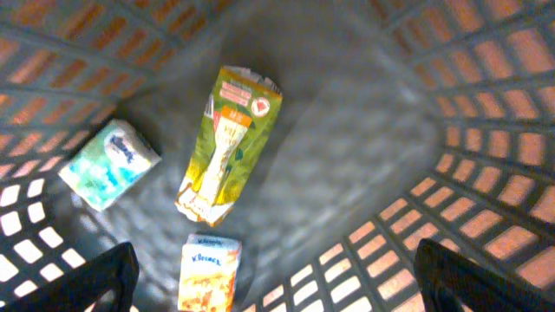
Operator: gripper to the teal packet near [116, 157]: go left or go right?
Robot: left
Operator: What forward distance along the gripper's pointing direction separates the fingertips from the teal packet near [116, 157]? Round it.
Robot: around 0.15 m
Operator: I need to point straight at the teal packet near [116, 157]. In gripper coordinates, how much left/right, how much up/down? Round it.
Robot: left 0.14 m, down 0.04 m
